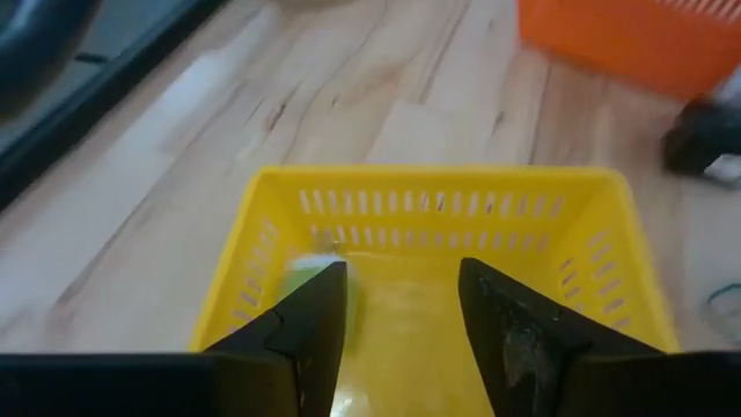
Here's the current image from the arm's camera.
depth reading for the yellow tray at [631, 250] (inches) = 5.0
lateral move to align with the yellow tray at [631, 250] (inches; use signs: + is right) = 3.1
